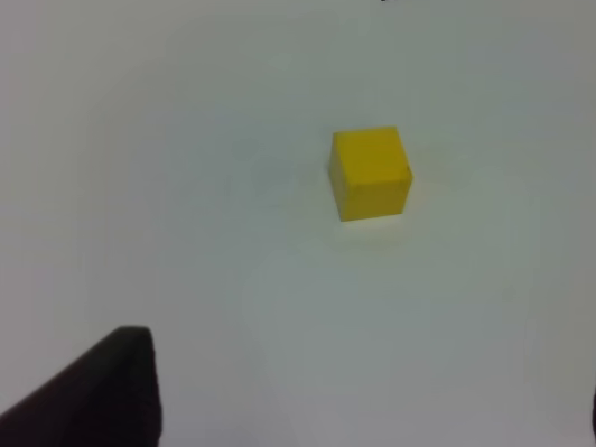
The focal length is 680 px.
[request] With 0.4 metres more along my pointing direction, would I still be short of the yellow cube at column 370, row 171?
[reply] No.
